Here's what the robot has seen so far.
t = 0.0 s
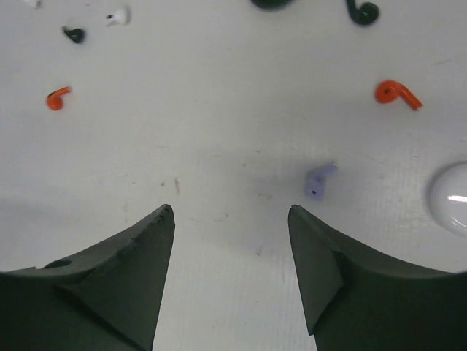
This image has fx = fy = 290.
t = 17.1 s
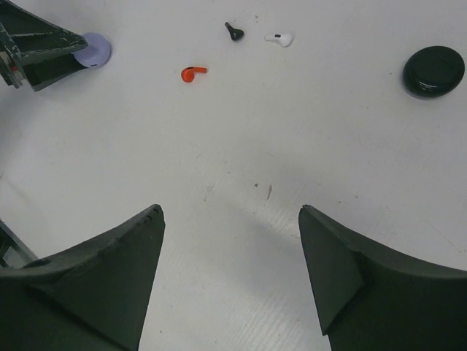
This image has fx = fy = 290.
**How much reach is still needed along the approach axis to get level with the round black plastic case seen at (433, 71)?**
Around 16.1 cm forward.

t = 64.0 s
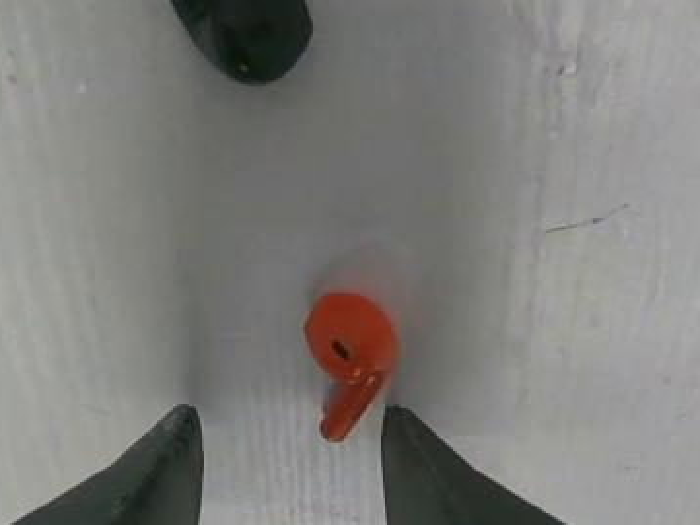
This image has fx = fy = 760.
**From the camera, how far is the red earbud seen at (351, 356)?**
Roughly 13.6 cm.

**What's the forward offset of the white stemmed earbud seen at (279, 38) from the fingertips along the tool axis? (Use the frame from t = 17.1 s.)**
About 24.7 cm along the axis.

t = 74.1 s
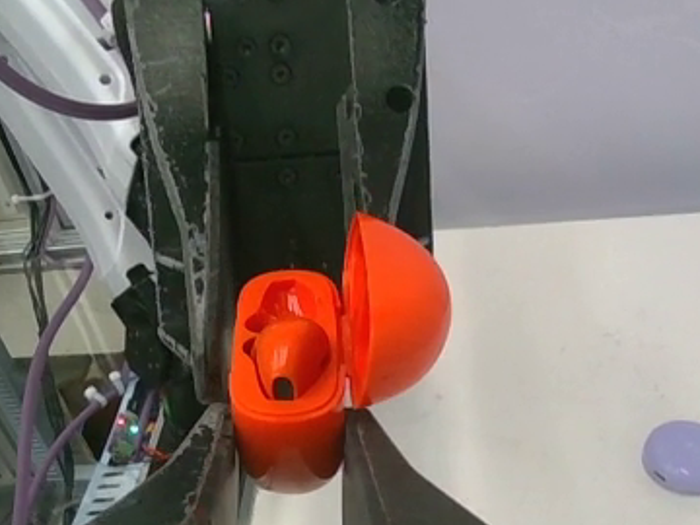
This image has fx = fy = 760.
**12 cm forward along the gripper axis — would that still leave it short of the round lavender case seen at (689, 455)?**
Yes

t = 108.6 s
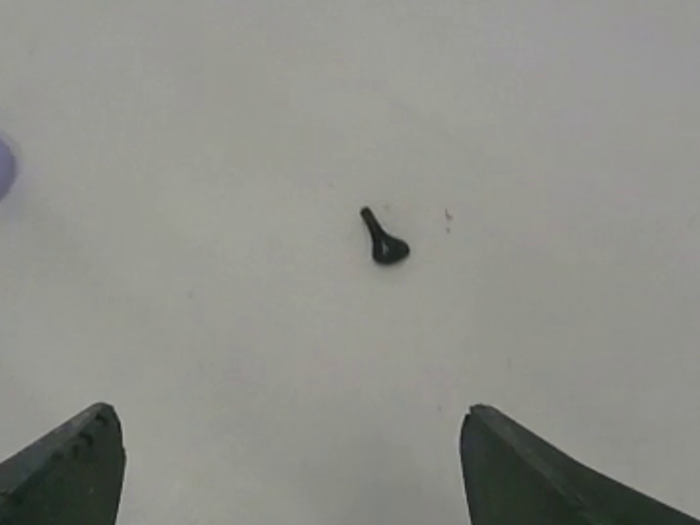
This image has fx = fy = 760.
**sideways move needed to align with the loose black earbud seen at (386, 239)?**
Something like 3.8 cm to the right.

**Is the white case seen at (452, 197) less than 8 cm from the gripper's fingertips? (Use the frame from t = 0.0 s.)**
No

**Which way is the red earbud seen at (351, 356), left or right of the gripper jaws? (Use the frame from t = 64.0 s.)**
I'd say right.

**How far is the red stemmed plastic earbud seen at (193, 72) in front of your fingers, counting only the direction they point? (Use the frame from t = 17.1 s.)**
24.3 cm more.

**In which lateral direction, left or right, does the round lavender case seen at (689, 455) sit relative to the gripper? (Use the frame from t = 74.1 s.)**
It's right for the round lavender case seen at (689, 455).

